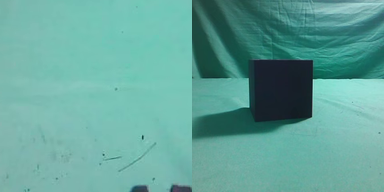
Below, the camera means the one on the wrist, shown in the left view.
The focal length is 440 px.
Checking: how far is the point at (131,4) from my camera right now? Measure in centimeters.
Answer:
Approximately 51.8 cm.
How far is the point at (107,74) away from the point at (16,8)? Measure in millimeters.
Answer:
roughly 190 mm
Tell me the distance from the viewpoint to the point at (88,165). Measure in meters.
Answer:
Estimated at 0.321 m.
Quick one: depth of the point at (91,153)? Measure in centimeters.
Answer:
It's 33.2 cm away.
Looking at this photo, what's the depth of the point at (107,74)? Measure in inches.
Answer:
The point at (107,74) sits about 16.2 in away.
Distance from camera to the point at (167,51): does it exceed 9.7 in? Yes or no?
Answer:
Yes.
